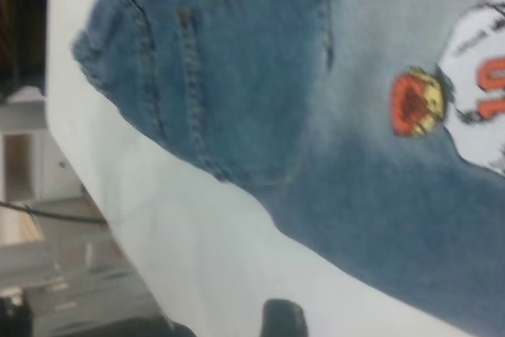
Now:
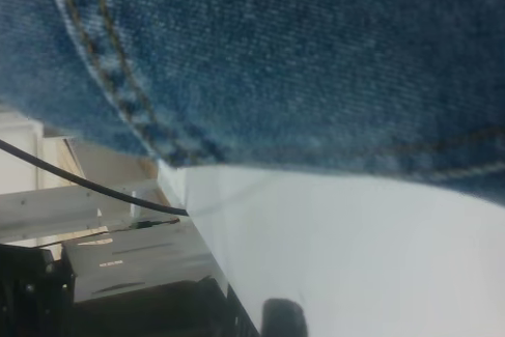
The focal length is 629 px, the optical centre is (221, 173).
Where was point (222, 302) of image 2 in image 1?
[169, 334]
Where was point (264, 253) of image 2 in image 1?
[154, 250]
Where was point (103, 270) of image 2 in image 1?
[59, 311]
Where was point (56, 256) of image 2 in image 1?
[16, 303]
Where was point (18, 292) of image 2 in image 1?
out of view
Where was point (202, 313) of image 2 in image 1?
out of view
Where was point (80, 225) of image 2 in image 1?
[39, 277]
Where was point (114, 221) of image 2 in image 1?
[70, 271]
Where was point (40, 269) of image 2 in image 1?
[2, 313]
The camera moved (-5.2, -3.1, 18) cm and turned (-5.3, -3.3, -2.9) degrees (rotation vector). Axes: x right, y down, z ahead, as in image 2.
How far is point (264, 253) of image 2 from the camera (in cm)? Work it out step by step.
Same point in image 1: (154, 250)
Lens distortion: small
Corrected for the turn = (154, 250) rotated by (5.3, 3.3, 2.9) degrees = (188, 189)
Disparity in x = 188 − 264 = -76 px
Pixels from centre = 188 − 221 = -33 px
Depth = (focal length × move right − pixels from centre × move ahead) ÷ disparity = (629 × (-5.2) − (-33) × 18) ÷ (-76) = (-3270.8 − (-594)) ÷ (-76) = -2676.8 ÷ (-76) = 35.2 cm
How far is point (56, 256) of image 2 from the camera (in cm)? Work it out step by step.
Same point in image 1: (16, 303)
Lens distortion: small
Corrected for the turn = (16, 303) rotated by (5.3, 3.3, 2.9) degrees = (53, 232)
Disparity in y = 232 − 256 = -24 px
Pixels from centre = 232 − 173 = 59 px
Depth = (focal length × move down − pixels from centre × move ahead) ÷ disparity = (629 × (-3.1) − 59 × 18) ÷ (-24) = (-1949.9 − 1062) ÷ (-24) = -3011.9 ÷ (-24) = 125.5 cm
